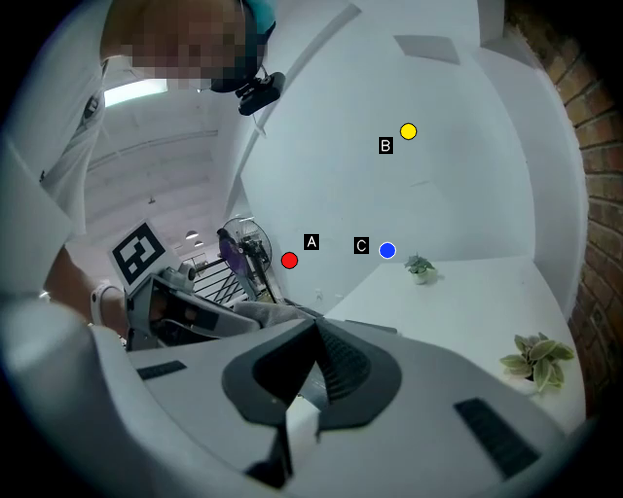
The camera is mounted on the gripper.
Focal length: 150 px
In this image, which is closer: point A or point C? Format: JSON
{"value": "point C"}

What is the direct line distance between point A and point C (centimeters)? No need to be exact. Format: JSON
{"value_cm": 114}

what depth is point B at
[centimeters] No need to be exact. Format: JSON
{"value_cm": 46}

